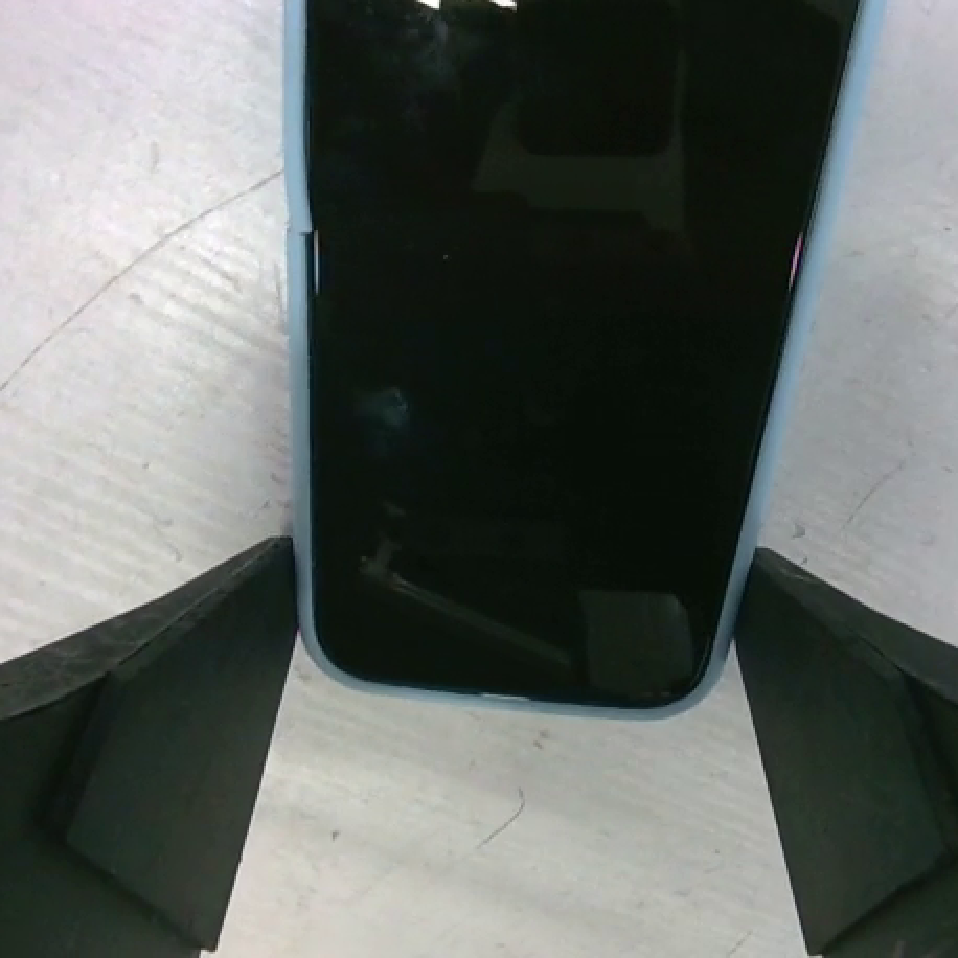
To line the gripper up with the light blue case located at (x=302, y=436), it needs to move 32 millimetres left.
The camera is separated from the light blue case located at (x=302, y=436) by 125 millimetres.
